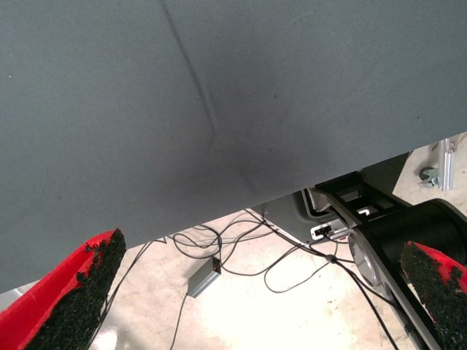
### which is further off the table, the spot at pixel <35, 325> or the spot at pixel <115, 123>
It's the spot at pixel <35, 325>.

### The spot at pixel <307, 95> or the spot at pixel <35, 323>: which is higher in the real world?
The spot at pixel <35, 323> is higher.

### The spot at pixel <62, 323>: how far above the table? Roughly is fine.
It's 139 millimetres up.

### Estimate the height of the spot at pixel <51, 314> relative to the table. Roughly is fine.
It's 140 millimetres up.

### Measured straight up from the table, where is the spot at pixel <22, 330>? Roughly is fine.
It's 144 millimetres up.

